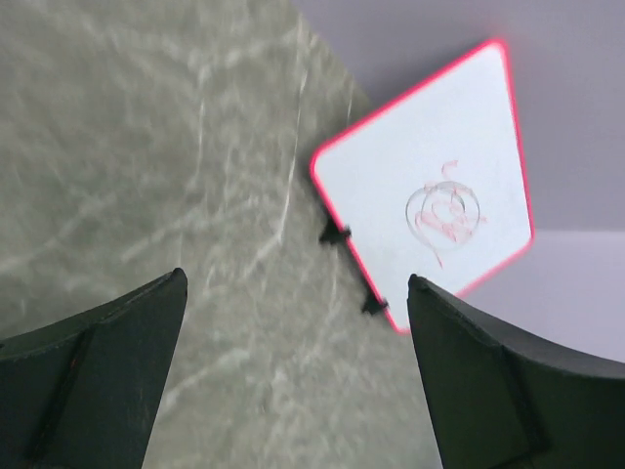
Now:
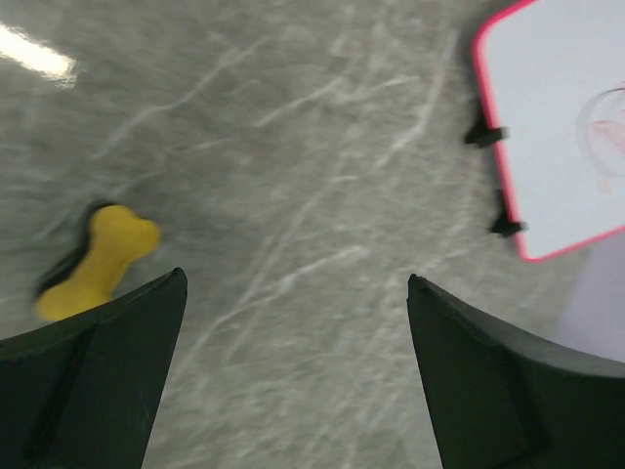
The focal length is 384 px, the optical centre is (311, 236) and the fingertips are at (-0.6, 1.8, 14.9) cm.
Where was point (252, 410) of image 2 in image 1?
out of view
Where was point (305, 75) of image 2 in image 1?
[165, 210]
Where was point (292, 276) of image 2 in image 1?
[175, 390]
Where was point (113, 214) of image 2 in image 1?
out of view
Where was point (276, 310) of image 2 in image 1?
[163, 428]
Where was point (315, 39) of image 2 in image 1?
[170, 181]
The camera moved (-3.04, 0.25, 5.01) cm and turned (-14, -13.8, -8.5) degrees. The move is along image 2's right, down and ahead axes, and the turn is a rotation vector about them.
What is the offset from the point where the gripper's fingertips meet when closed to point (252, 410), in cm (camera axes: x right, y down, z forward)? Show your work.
Match in image 1: out of view, so can't triangulate
Estimated depth ≈ 34.2 cm
Right of the camera = (x - centre x) · depth / focal length = (252 - 311) · 34.2 / 384 = -5.3 cm
Down from the camera = (y - centre y) · depth / focal length = (410 - 236) · 34.2 / 384 = 15.5 cm
From the fingertips = (right, down, depth) - fingertips = (-5.3, 15.5, 34.2) - (-0.6, 1.8, 14.9) = (-4.7, 13.7, 19.3) cm
Between the fingers? no
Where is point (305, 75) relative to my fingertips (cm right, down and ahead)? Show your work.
Match in image 1: (165, 210)
Lens distortion: small
Corrected for the turn = (165, 210) rotated by (14, 13.8, 8.5) degrees = (271, 102)
Parallax in x = 271 - 305 = -34 px
Pixels from centre = 271 - 311 = -40 px
Depth = (focal length · move right - pixels from centre · move ahead) / parallax = (384 · (-3.04) - (-40) · 5.01) / (-34) = (-1167.36 - (-200.4)) / (-34) = -966.96 / (-34) = 28.4 cm
Right of the camera ≈ -0.4 cm
Down from the camera ≈ -12.1 cm
From the fingertips = (right, down, depth) - fingertips = (-0.4, -12.1, 28.4) - (-0.6, 1.8, 14.9) = (0.2, -13.9, 13.5) cm
Between the fingers? no
